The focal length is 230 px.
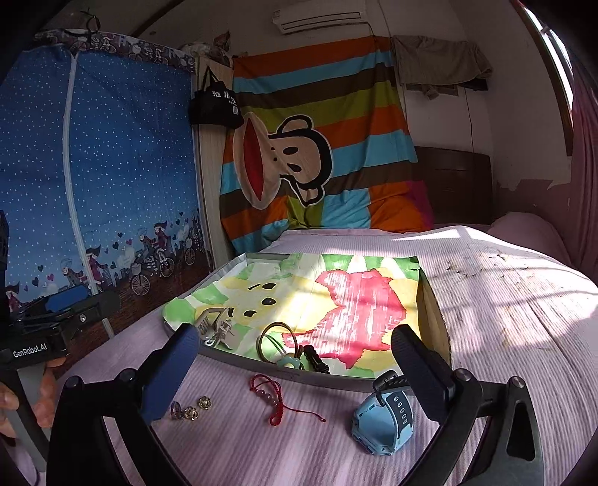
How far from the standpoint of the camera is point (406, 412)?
13.2cm

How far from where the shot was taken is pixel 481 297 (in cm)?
26.4

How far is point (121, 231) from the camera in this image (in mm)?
718

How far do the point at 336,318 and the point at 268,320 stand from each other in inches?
3.77

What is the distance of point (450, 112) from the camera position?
3.664 ft

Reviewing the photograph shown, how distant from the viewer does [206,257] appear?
4.326 ft

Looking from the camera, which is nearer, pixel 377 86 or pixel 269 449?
pixel 269 449

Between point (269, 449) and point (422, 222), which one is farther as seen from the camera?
point (422, 222)

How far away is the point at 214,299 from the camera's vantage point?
360 mm

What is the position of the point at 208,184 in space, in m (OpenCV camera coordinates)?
(-0.534, -0.469, 1.294)

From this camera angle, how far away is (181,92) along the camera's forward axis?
903 mm

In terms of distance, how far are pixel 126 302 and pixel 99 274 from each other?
179 millimetres

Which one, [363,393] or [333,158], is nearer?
[363,393]

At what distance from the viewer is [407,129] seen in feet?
4.150

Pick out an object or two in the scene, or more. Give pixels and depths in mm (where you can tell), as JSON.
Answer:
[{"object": "red cord bracelet", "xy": [279, 398]}, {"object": "painted paper sheet", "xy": [336, 299], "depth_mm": 354}, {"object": "small black clip", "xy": [316, 359], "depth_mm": 239}, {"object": "light blue watch", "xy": [383, 417], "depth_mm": 158}, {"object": "shallow grey tray", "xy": [299, 372], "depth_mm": 199}]

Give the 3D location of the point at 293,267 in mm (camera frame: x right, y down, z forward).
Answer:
(-3, 14, 430)

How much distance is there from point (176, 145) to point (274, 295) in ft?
3.387

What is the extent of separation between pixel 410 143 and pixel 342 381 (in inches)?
62.29
